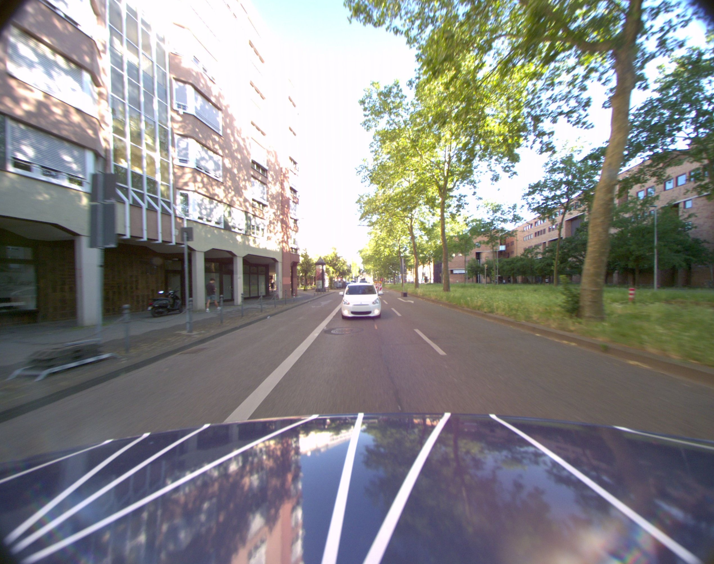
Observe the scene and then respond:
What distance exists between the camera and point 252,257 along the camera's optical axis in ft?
62.5

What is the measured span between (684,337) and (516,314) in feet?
13.7

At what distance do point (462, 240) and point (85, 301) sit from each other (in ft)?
161

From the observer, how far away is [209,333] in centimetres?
840

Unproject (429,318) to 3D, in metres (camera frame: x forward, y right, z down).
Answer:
(10.78, 3.08, 1.56)

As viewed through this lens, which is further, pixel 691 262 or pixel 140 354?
pixel 691 262

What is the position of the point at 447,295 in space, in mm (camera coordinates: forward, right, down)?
(16996, 6072, 902)

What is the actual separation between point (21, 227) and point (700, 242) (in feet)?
188

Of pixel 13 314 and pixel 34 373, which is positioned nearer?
pixel 34 373

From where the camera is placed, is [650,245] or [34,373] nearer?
[34,373]

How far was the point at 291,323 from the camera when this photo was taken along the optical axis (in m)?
10.7

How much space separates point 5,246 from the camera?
8.80 m

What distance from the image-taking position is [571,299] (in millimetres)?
7334

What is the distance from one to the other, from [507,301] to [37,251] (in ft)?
61.6

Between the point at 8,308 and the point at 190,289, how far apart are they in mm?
7400

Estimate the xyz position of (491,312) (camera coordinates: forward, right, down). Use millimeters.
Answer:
(10191, 5409, 1235)

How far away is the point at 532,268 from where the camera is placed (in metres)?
45.3

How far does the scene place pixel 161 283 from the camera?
14.0 metres

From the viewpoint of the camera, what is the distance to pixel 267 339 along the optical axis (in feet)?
25.8

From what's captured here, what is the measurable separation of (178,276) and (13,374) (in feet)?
41.4

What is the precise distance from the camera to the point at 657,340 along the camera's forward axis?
5.12 meters

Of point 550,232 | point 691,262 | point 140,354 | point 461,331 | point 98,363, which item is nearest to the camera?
point 98,363

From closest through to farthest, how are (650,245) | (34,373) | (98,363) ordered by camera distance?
(34,373) → (98,363) → (650,245)
